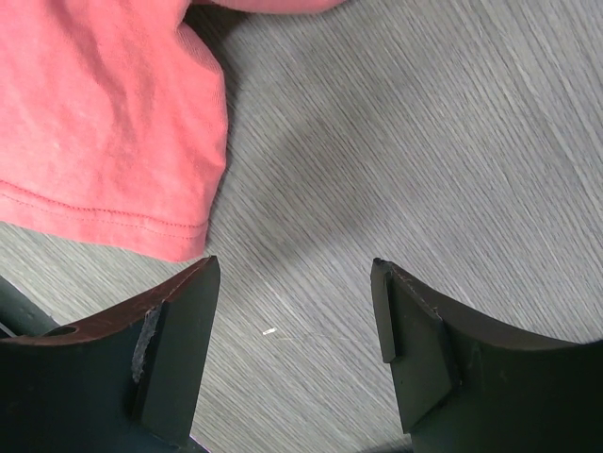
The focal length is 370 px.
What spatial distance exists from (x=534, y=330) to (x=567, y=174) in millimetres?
97

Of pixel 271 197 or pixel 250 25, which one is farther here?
pixel 271 197

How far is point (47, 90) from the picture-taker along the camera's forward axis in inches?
5.99

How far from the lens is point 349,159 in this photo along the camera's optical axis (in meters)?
0.188

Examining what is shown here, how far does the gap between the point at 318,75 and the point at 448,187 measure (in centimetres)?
8.8

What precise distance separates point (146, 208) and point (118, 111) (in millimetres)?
46

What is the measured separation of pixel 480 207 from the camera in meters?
0.198

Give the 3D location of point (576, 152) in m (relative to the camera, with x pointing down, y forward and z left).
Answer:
(-0.038, 0.189, -0.142)

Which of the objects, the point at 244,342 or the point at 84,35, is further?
the point at 244,342

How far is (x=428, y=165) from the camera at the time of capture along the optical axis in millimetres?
190

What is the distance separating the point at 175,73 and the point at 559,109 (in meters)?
0.185

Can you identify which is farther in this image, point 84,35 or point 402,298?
point 84,35

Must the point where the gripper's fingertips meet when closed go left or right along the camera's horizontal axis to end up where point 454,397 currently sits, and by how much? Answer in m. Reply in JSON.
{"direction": "right", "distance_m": 0.034}

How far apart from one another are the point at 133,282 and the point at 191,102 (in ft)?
0.358

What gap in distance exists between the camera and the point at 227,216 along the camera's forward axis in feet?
0.647

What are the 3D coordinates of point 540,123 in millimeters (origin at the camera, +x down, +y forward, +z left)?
(-52, 184, -120)

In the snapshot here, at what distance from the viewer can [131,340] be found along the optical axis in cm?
7.5

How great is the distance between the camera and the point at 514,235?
204 mm

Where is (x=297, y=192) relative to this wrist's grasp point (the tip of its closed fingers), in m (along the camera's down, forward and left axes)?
(-0.036, 0.044, 0.000)

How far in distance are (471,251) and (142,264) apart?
0.185 m

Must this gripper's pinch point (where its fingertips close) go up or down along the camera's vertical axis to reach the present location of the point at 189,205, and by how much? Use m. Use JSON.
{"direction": "up", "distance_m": 0.028}

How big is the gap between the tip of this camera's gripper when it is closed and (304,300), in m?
0.070

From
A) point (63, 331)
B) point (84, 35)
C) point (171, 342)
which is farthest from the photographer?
point (84, 35)

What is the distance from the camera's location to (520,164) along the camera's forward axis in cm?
19.1

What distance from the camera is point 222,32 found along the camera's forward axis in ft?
0.551

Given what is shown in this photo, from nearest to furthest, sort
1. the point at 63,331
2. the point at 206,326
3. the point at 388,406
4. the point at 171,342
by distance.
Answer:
1. the point at 63,331
2. the point at 171,342
3. the point at 206,326
4. the point at 388,406

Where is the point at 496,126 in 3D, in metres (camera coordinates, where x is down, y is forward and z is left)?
(-0.050, 0.184, -0.097)
